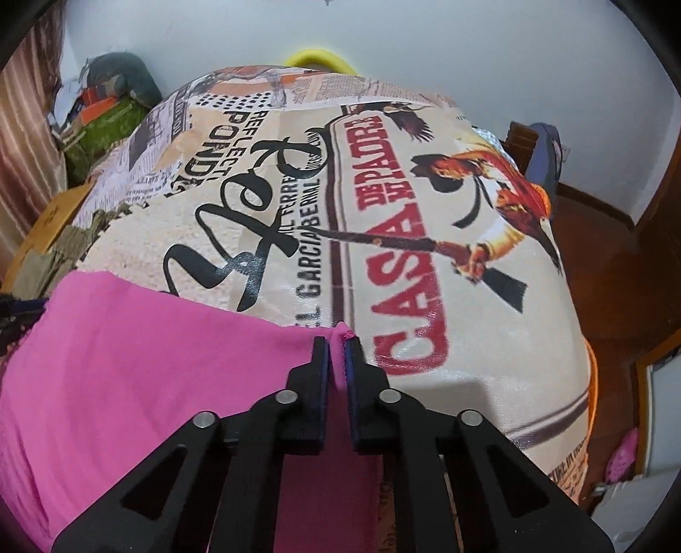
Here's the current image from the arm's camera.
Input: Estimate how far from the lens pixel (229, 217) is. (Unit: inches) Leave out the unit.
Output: 6.8
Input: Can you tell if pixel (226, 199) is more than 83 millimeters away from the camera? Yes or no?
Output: yes
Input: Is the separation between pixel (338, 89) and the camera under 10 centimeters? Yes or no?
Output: no
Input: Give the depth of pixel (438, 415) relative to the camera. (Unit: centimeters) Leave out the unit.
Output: 7.2
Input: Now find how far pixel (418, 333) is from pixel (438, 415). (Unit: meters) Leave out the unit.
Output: 0.057
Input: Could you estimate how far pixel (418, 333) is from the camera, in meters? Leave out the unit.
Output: 0.125
